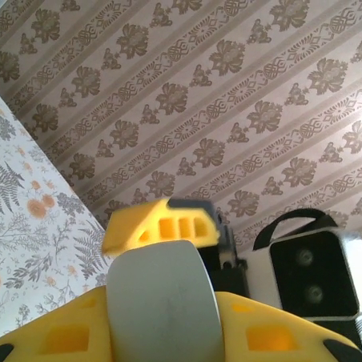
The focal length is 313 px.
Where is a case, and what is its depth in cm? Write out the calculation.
Location: (159, 288)
Edge pixels: (110, 322), (218, 310)
Apparent span = √((218 - 110)² + (322 - 310)²) = 109 px
Real span ≈ 2.4 cm
Distance = focal length · real span / apparent span = 313 · 2.4 / 109 = 6.9 cm
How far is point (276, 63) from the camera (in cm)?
60.2
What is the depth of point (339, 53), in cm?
57.7
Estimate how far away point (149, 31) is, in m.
0.626
